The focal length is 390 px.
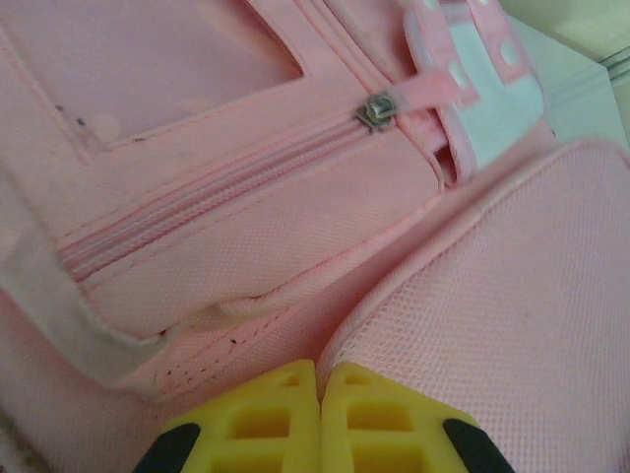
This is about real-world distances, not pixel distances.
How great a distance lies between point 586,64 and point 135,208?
65.3 cm

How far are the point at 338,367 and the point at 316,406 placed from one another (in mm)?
17

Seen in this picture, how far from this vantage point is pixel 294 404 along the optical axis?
0.230 feet

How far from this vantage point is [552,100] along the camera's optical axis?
449 mm

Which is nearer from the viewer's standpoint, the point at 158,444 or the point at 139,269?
the point at 158,444

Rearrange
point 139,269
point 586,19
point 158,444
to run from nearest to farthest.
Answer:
1. point 158,444
2. point 139,269
3. point 586,19

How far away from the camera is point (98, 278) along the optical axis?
8.9cm

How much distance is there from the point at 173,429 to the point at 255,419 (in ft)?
0.05

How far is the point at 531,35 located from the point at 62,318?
1.790ft

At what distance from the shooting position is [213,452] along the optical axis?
0.187ft

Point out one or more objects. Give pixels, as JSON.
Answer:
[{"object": "metal slider", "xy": [376, 109]}, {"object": "pink mesh panel", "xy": [492, 297]}]

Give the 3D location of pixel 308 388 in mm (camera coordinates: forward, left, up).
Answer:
(75, 1, -30)

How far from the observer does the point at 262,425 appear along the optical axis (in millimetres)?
71

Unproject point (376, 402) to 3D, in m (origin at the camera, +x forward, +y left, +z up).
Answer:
(0.072, -0.011, -0.031)

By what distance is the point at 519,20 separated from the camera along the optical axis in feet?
1.50

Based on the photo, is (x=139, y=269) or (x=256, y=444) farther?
(x=139, y=269)

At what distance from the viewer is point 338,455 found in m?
0.06

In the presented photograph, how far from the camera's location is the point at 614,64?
59.2cm
